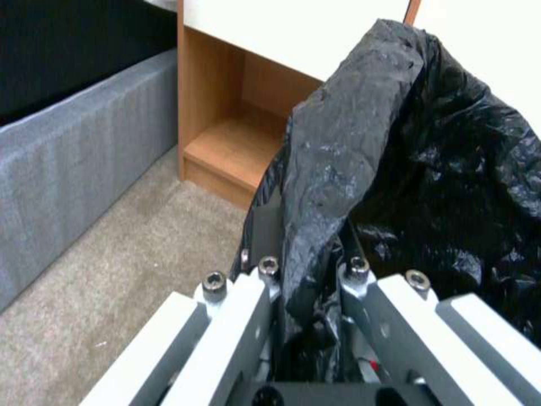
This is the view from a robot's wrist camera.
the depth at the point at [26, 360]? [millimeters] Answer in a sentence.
In this image, the depth of the point at [26, 360] is roughly 378 millimeters.
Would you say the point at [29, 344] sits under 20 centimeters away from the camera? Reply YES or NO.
NO.
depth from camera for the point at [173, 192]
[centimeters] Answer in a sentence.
The distance from the camera to the point at [173, 192] is 63.4 centimeters.
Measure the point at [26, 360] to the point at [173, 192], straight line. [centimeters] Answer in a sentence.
As the crow flies, the point at [26, 360] to the point at [173, 192] is 33.4 centimeters.
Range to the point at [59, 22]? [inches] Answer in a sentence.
The point at [59, 22] sits 16.0 inches from the camera.
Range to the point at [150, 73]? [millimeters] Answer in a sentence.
The distance between the lens and the point at [150, 73] is 585 millimeters.
